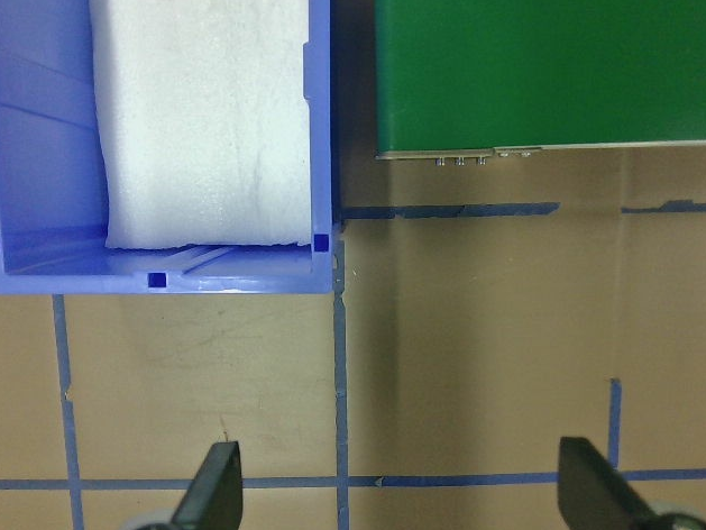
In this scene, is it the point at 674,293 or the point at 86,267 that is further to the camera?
the point at 674,293

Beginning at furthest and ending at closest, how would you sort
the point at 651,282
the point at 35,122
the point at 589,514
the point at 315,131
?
the point at 651,282, the point at 35,122, the point at 315,131, the point at 589,514

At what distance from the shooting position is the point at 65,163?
1.184 ft

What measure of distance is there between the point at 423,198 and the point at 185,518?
1.142 ft

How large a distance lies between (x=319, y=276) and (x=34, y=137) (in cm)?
20.4

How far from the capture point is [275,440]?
1.509 feet

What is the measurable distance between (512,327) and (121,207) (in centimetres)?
33.1

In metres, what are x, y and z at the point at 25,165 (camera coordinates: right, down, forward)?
(-0.202, -0.061, 0.321)

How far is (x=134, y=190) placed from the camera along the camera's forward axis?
0.40 m

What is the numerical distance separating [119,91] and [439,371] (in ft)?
1.11

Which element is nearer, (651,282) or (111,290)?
(111,290)

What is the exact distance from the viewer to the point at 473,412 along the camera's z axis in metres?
0.45

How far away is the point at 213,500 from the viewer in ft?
0.39

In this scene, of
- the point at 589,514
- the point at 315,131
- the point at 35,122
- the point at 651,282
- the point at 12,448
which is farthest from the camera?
the point at 12,448

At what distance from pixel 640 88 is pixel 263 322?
13.15 inches

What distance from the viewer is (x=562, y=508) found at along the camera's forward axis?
0.14 m

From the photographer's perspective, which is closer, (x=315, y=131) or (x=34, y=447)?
(x=315, y=131)

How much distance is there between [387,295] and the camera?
1.444 ft

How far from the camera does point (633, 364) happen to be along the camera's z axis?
44.6 cm

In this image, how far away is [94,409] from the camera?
45.8 cm

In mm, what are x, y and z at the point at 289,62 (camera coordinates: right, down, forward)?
(-48, -151, 387)

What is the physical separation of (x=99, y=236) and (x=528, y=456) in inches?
15.89

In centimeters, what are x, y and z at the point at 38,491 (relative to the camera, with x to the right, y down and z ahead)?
(-28.4, 20.5, 46.9)
